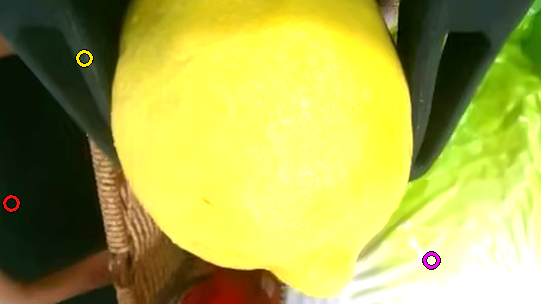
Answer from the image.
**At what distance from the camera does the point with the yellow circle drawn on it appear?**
9 centimeters

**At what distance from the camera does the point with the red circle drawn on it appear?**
30 centimeters

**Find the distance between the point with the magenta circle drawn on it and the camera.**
13 centimeters

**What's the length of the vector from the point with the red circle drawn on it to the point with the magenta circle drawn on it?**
28 centimeters

